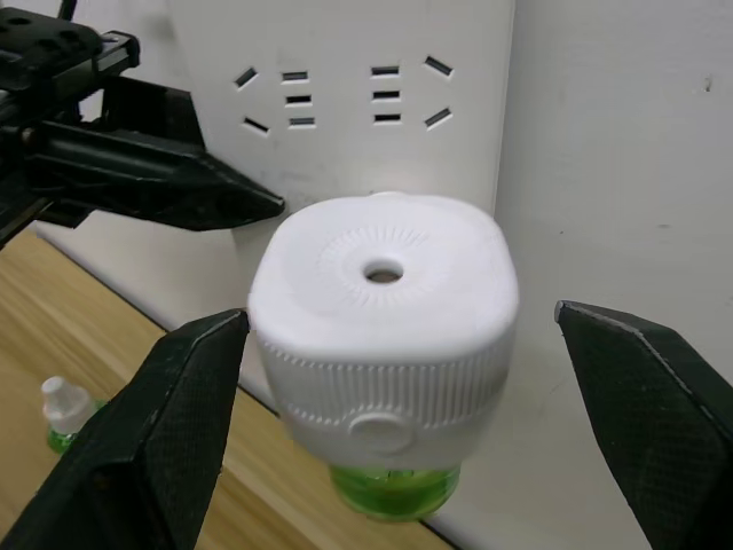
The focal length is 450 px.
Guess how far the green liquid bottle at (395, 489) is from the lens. 119 mm
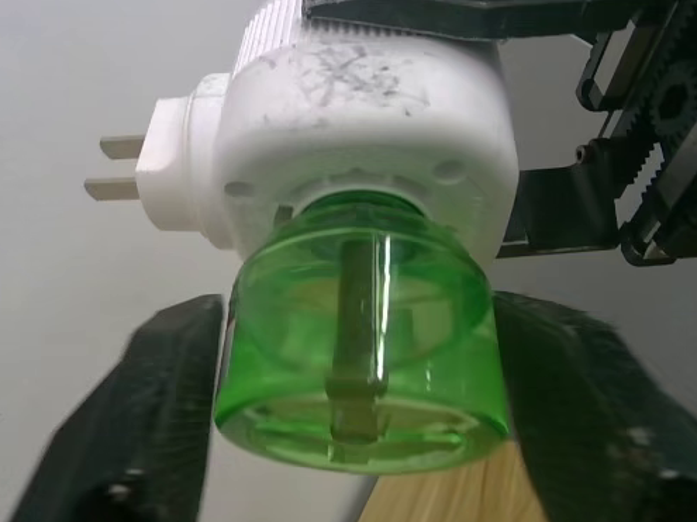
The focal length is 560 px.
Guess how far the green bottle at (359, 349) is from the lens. 74 mm
